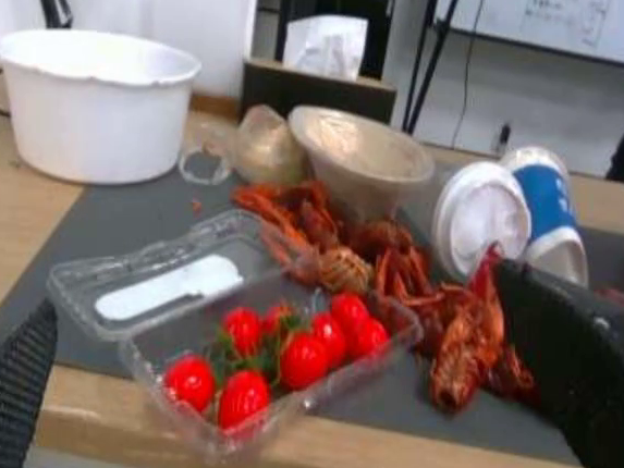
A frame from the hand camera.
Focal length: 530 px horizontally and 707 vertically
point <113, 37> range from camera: 26 inches
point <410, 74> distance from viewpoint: 113 inches
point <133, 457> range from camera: 11 inches
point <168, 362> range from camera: 13 inches
